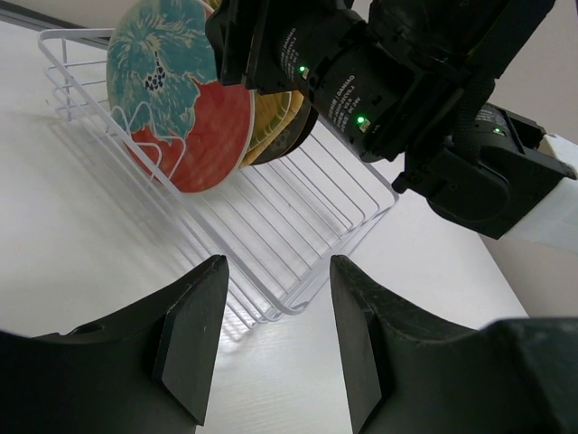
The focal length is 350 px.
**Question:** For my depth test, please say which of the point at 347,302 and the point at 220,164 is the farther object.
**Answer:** the point at 220,164

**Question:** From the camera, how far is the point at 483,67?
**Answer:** 17.0 cm

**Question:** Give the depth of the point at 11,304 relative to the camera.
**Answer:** 31.7 cm

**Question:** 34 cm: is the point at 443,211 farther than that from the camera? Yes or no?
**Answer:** no

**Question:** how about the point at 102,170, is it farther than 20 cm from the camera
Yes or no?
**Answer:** yes

